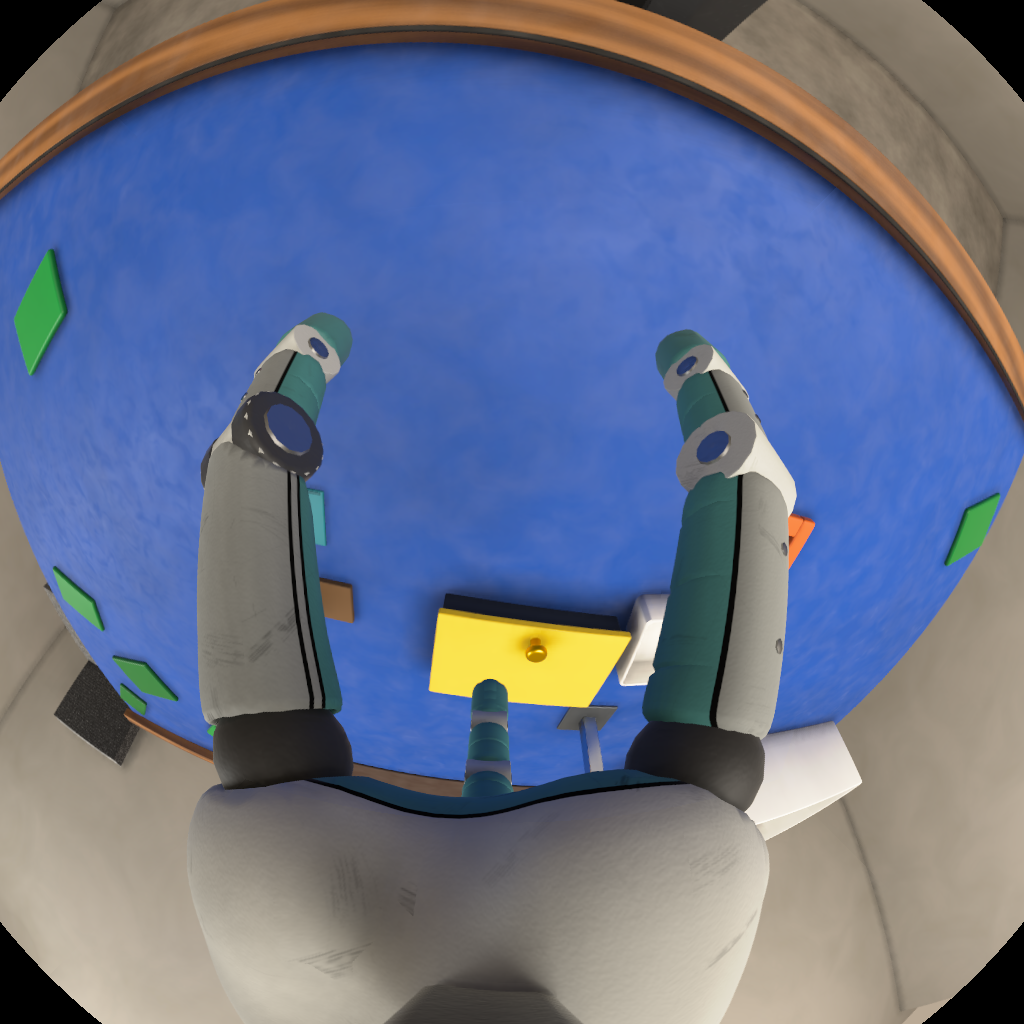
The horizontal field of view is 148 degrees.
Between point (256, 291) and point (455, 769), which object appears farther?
point (455, 769)

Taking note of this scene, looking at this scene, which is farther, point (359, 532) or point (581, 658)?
point (581, 658)

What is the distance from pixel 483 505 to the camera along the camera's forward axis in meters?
0.33

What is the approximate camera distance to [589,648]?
364mm

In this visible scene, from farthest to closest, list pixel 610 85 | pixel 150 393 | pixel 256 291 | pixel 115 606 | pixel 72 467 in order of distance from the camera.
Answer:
pixel 115 606, pixel 72 467, pixel 150 393, pixel 256 291, pixel 610 85

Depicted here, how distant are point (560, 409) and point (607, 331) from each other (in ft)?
0.22

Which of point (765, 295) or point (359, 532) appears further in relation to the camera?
point (359, 532)

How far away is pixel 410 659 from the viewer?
0.43 metres

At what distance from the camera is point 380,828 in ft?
0.10

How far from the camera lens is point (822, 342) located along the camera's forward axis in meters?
0.25

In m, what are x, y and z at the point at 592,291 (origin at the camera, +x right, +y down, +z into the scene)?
(0.056, -0.152, 0.240)

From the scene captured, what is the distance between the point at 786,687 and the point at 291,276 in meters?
0.84

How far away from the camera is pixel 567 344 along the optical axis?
26.1 centimetres

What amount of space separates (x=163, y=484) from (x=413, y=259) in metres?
0.35

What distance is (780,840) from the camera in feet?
3.45

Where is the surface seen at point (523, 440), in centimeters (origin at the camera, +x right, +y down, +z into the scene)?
(0.9, -5.5, 29.8)

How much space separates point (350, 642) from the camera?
1.379 feet

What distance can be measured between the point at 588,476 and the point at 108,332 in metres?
0.50

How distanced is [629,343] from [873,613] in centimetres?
60.3

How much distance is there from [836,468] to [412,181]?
452 mm

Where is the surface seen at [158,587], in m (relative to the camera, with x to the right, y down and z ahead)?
(-0.493, 0.105, 0.389)

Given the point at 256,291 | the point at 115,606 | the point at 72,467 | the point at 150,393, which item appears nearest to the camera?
the point at 256,291

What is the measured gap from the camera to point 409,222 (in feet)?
0.70
